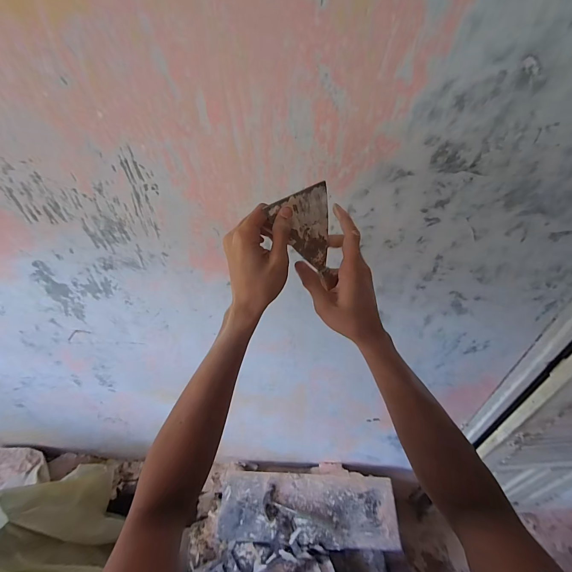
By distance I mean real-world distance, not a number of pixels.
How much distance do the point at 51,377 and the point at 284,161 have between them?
43.84 inches

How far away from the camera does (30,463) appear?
144.8 cm

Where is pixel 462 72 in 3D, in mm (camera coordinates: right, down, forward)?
(243, -294, 421)

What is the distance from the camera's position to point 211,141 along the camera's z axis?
0.501 m

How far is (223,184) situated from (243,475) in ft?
4.446

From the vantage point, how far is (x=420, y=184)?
52.6cm

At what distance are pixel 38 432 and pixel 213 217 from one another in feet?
4.753

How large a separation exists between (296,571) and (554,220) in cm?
139.6

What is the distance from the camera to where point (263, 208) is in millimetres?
335

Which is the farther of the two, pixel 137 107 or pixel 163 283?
pixel 163 283

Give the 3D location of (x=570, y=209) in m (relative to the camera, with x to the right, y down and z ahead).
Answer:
(0.499, -0.134, 0.536)

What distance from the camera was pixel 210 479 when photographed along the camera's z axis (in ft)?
4.870

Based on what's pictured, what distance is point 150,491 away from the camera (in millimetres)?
320

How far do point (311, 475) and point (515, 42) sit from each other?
1508mm

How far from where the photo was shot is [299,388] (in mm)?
1020

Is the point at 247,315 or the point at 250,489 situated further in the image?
the point at 250,489

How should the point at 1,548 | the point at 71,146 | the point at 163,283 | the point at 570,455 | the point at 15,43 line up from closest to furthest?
1. the point at 15,43
2. the point at 71,146
3. the point at 163,283
4. the point at 1,548
5. the point at 570,455

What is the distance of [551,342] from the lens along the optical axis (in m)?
0.758

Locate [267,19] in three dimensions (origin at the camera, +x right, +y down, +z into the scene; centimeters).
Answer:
(-2.4, -34.5, 39.6)

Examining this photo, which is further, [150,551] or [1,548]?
[1,548]

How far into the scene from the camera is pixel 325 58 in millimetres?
419

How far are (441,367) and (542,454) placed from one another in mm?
698

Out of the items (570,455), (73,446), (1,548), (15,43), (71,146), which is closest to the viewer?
(15,43)
